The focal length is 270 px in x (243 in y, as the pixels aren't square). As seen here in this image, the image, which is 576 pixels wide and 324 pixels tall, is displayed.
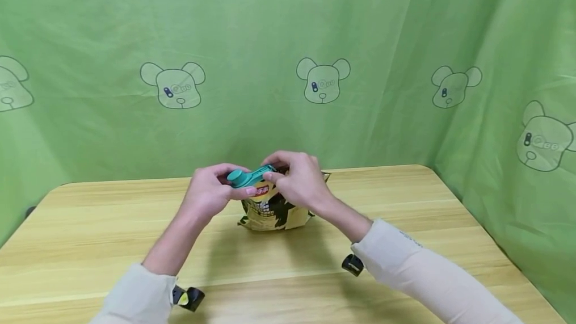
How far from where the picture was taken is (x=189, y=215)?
0.38 m

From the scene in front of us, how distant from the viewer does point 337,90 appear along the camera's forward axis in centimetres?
62.7

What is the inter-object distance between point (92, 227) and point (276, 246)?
37.7 cm

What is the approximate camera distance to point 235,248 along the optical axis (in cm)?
56.6

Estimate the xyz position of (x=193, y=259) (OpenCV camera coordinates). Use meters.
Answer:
(-0.182, 0.210, 0.546)

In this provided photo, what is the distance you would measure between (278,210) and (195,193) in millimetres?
174

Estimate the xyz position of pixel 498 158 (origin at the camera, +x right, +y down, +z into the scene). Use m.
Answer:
(0.446, -0.008, 0.568)

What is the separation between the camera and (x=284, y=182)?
15.77 inches

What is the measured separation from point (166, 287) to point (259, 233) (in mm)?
262

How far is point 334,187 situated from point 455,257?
0.31 meters

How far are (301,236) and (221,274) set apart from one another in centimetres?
17.7

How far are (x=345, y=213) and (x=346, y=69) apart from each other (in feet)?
1.27

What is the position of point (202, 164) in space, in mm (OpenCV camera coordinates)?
(-222, 6, 725)

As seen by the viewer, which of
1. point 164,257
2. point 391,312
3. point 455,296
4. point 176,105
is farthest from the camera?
point 176,105

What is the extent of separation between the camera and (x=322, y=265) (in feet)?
1.74

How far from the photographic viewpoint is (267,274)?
1.698 ft

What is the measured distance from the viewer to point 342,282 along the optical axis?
0.51 meters

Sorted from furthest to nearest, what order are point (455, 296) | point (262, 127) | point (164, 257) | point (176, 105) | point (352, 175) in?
point (352, 175), point (262, 127), point (176, 105), point (164, 257), point (455, 296)

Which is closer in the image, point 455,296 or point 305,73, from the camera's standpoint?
point 455,296

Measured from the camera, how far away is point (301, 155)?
415 millimetres

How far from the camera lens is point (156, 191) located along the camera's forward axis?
655 mm

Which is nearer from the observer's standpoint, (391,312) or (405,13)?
(391,312)

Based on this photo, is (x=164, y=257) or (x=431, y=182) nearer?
(x=164, y=257)
